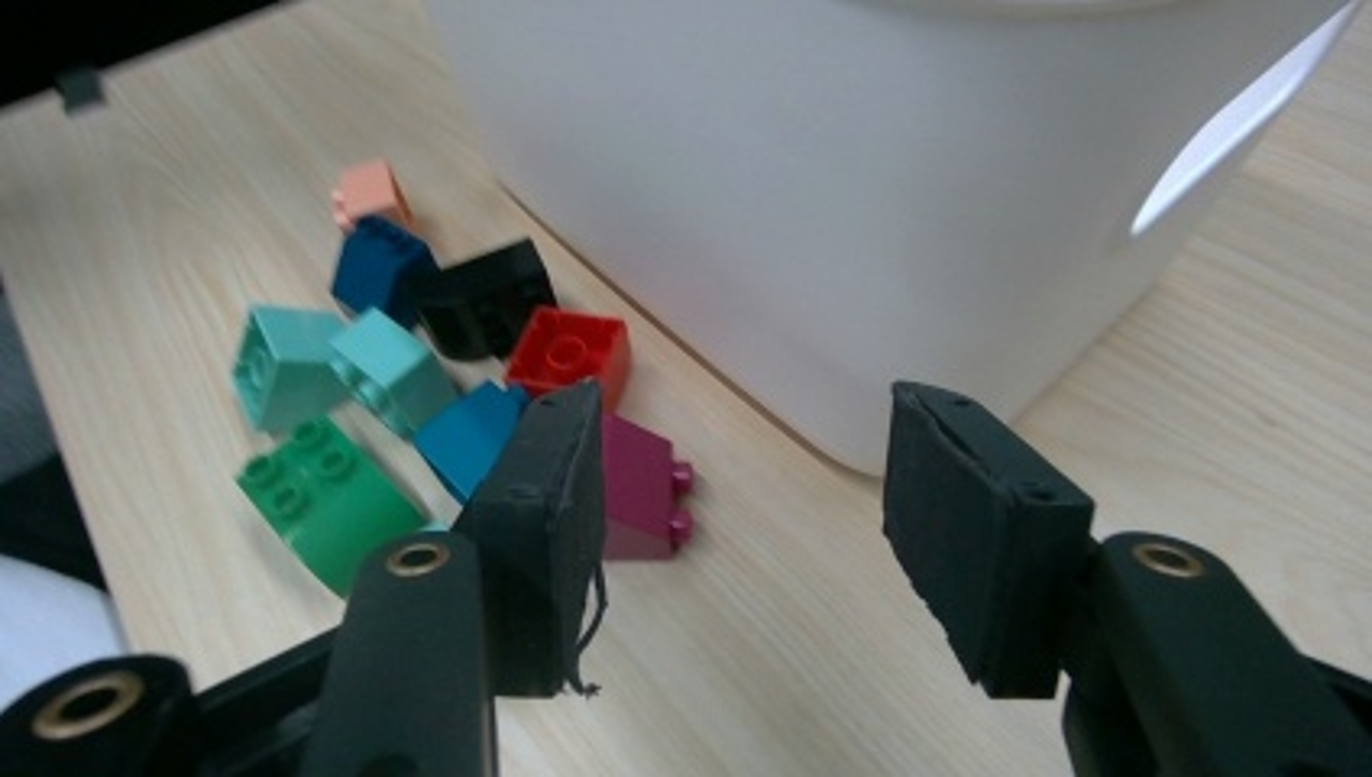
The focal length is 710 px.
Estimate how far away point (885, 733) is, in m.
0.17
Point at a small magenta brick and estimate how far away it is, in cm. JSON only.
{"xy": [648, 526], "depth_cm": 19.1}
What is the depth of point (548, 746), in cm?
17.7
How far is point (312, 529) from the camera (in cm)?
19.8
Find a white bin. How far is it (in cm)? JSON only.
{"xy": [888, 186], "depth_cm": 12.1}
